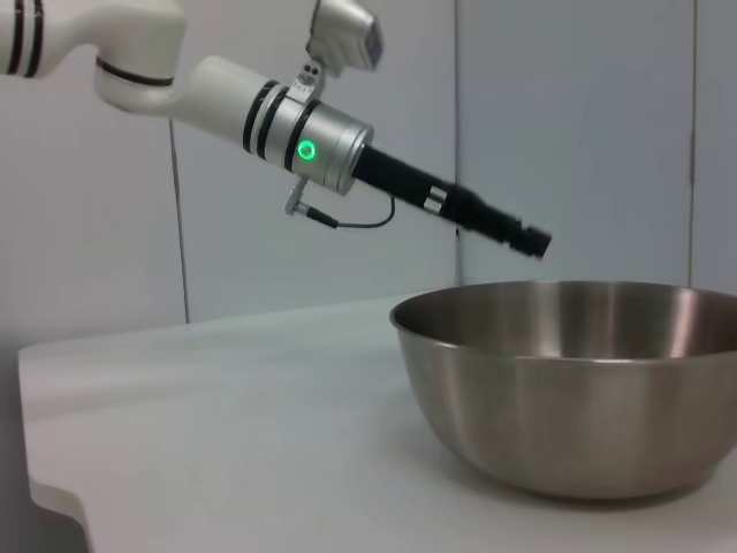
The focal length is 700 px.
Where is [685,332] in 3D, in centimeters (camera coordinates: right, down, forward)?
(19.9, 3.5, 45.3)

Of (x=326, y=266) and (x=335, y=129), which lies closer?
(x=335, y=129)

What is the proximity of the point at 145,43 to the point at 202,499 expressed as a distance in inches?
12.19

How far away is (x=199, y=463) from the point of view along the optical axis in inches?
18.26

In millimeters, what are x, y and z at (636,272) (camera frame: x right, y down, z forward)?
(283, -6, 764)

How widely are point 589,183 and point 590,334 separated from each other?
14.18 inches

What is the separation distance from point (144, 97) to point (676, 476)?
1.404 ft

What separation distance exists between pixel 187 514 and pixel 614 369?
24.6 centimetres

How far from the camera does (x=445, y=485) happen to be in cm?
42.0

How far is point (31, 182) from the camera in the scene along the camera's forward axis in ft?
2.507

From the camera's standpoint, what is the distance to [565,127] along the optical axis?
833 millimetres

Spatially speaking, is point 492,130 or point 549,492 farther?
point 492,130

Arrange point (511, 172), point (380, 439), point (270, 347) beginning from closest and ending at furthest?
point (380, 439) < point (270, 347) < point (511, 172)

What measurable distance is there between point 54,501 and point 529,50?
721 millimetres

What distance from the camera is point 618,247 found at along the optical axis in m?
0.782

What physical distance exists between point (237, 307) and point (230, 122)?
0.399 m

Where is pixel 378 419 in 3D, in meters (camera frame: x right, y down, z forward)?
(0.001, 0.108, 0.529)

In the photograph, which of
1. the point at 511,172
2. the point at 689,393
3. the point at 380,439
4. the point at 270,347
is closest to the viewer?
the point at 689,393

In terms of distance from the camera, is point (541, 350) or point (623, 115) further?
point (623, 115)

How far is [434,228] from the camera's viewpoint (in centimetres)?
101.6

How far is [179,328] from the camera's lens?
32.92 inches

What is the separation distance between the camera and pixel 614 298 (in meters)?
0.489

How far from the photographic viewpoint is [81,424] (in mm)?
538
